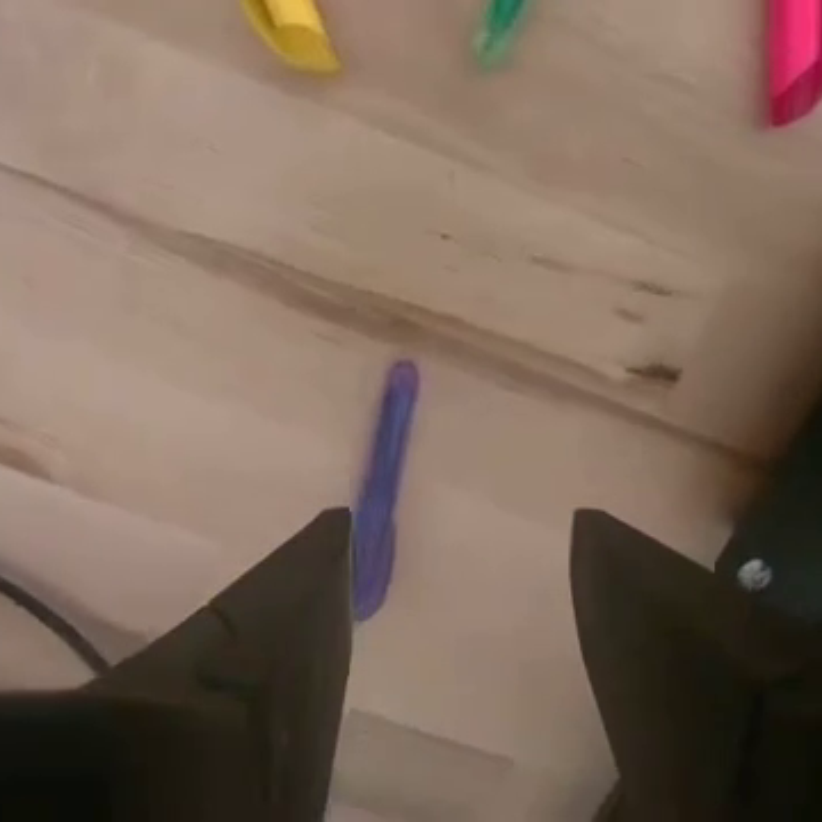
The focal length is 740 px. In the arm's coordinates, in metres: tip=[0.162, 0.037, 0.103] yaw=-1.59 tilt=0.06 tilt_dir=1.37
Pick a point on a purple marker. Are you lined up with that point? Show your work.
Purple marker: pixel (382, 485)
Spot straight below the gripper: (454, 341)
Gap right in the picture ≈ -0.021 m
Gap up in the picture ≈ -0.046 m
Picture right, in the arm's axes = (cos(yaw), sin(yaw)) = (cos(-1.59), sin(-1.59)) = (-0.019, -1.000)
Picture up, in the arm's axes = (-sin(yaw), cos(yaw)) = (1.000, -0.019)
Move = gap right × picture right + gap up × picture up = -0.021 × (-0.019, -1.000) + (-0.046) × (1.000, -0.019) = (-0.046, 0.022) m
Target = tip + move = (0.162, 0.037) + (-0.046, 0.022) = (0.116, 0.059) m
Length of the move = √((-0.046)² + 0.022²) = 0.051 m
Lined up (within 0.02 m)? 0.051 ≥ 0.02, so no
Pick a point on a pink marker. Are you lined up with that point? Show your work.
Pink marker: pixel (804, 53)
Spot straight below the gripper: (454, 341)
Gap right in the picture ≈ 0.087 m
Gap up in the picture ≈ 0.078 m
Picture right, in the arm's axes = (cos(yaw), sin(yaw)) = (cos(-1.59), sin(-1.59)) = (-0.019, -1.000)
Picture up, in the arm's axes = (-sin(yaw), cos(yaw)) = (1.000, -0.019)
Move = gap right × picture right + gap up × picture up = 0.087 × (-0.019, -1.000) + 0.078 × (1.000, -0.019) = (0.076, -0.088) m
Target = tip + move = (0.162, 0.037) + (0.076, -0.088) = (0.238, -0.051) m
Length of the move = √(0.076² + (-0.088)²) = 0.116 m
Lined up (within 0.02 m)? 0.116 ≥ 0.02, so no
